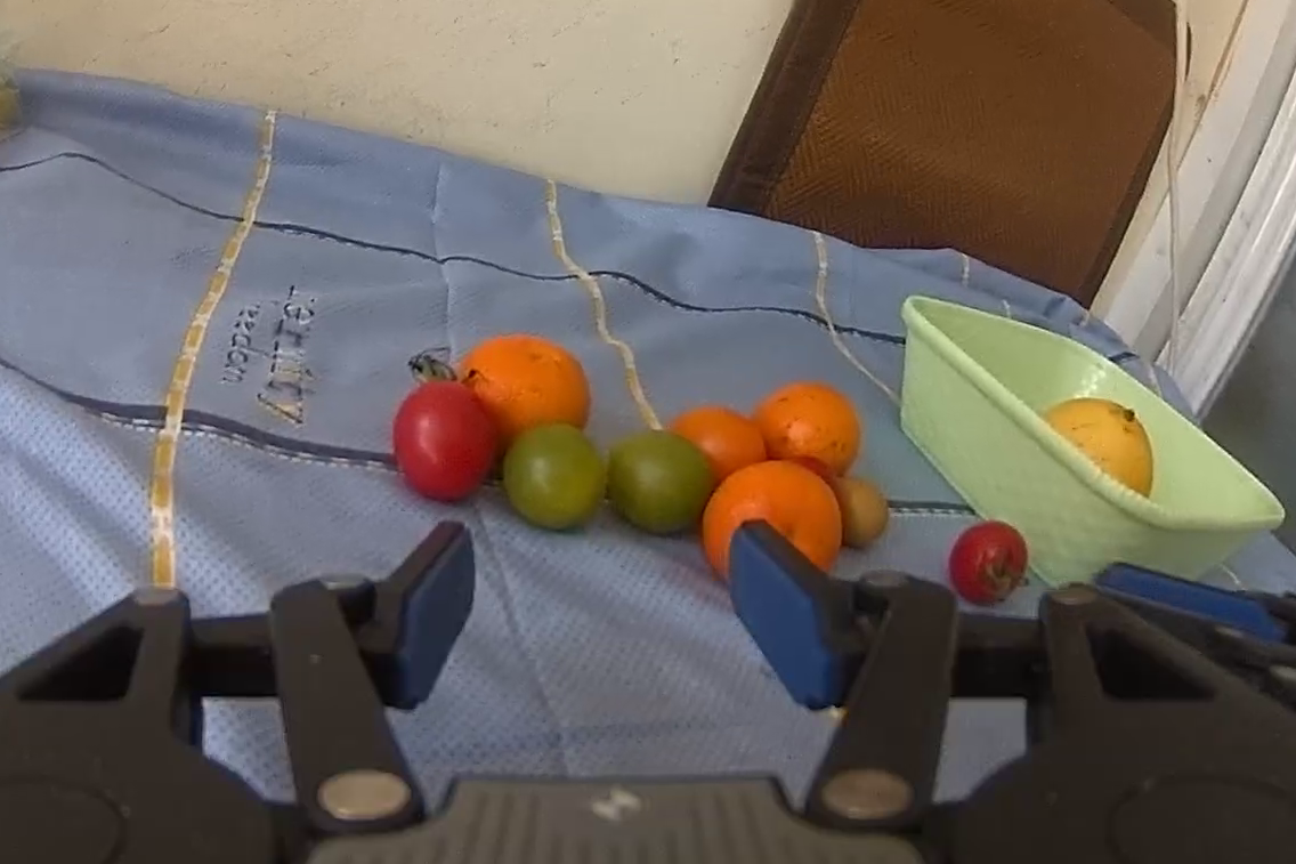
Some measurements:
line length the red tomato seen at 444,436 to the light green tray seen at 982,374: 20.7 cm
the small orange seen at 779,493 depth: 21.7 cm
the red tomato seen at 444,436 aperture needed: 2.7 cm
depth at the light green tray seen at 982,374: 30.4 cm
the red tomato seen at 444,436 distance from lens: 20.8 cm
